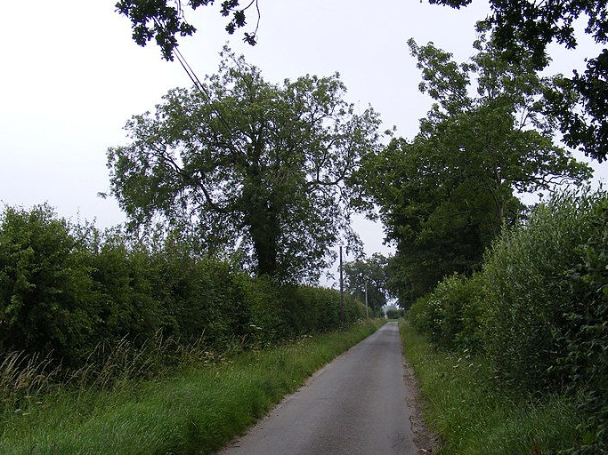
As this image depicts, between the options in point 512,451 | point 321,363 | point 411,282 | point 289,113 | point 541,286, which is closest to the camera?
point 512,451

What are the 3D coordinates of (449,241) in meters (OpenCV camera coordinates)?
(7.36, 0.69, 26.69)

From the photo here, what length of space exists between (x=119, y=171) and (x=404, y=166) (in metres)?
14.1

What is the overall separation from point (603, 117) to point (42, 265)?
7551 mm

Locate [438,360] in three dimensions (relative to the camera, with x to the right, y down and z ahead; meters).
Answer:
(3.86, 3.82, 15.21)

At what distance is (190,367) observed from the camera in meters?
11.1

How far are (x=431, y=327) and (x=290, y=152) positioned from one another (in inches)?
444

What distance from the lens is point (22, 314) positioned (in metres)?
7.92

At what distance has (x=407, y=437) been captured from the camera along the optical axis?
8.29 m

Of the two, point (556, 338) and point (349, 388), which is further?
point (349, 388)

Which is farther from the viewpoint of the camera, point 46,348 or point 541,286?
point 46,348

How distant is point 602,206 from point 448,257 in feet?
73.8

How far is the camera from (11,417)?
21.2 ft

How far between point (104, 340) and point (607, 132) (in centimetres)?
814

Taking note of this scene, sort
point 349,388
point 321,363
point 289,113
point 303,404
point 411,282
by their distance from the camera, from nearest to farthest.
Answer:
point 303,404
point 349,388
point 321,363
point 289,113
point 411,282

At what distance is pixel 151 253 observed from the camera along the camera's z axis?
12.6m

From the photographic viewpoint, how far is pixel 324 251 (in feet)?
89.1

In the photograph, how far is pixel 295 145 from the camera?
88.6 ft

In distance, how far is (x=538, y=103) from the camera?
1858 cm

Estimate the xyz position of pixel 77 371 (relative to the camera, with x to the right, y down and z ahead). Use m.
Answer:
(-3.41, 2.17, 8.16)

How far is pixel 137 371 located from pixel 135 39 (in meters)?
6.18

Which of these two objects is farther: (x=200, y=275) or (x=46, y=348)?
(x=200, y=275)

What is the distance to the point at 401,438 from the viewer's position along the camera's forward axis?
8.23 meters
